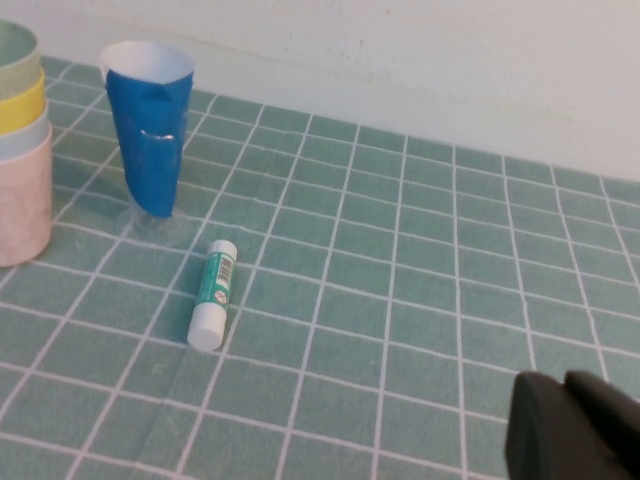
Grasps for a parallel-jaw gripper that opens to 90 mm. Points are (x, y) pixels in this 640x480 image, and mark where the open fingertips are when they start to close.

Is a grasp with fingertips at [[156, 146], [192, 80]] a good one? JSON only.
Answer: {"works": true}

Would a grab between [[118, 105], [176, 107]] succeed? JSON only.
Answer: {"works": false, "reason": "too_narrow"}

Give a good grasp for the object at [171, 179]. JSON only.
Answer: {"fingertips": [[83, 103], [208, 110]]}

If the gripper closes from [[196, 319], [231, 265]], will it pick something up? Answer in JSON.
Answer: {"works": false, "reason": "too_narrow"}

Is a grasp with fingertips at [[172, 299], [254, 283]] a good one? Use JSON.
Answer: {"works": true}

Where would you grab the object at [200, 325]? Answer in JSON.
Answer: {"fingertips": [[181, 293], [245, 301]]}

